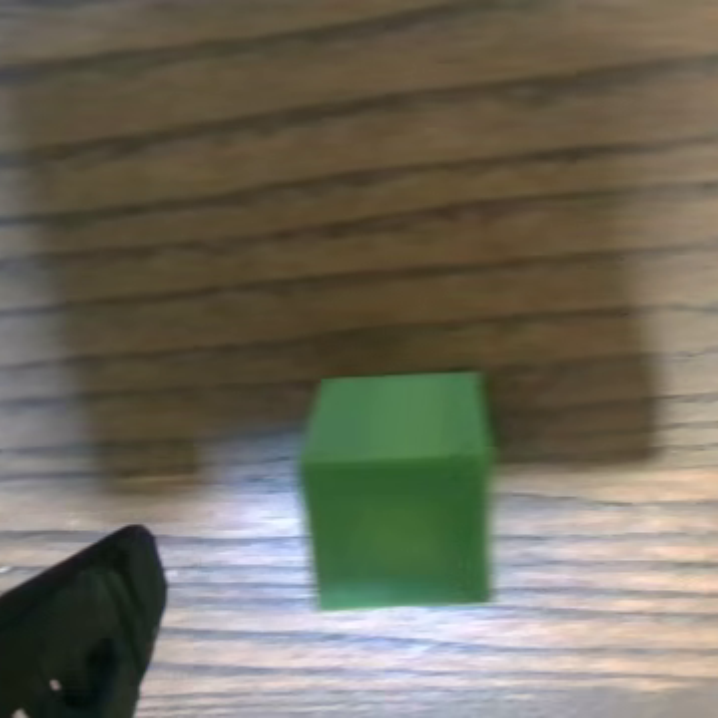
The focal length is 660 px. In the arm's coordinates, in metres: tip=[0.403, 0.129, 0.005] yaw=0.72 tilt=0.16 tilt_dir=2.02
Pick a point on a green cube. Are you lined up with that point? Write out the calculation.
Green cube: at (393, 489)
Where the gripper would land: (447, 566)
Offset right in the image ≈ -0.007 m
Offset up in the image ≈ 0.016 m
Image right, in the arm's axes = (cos(yaw), sin(yaw)) = (cos(0.72), sin(0.72)) = (0.752, 0.659)
Image up, in the arm's axes = (-sin(yaw), cos(yaw)) = (-0.659, 0.752)
Move = offset right × image right + offset up × image up = -0.007 × (0.752, 0.659) + 0.016 × (-0.659, 0.752) = (-0.016, 0.007) m
Target = tip + move = (0.403, 0.129) + (-0.016, 0.007) = (0.387, 0.136) m
Length of the move = √((-0.016)² + 0.007²) = 0.017 m
Lined up (within 0.02 m)? 0.017 < 0.02, so yes
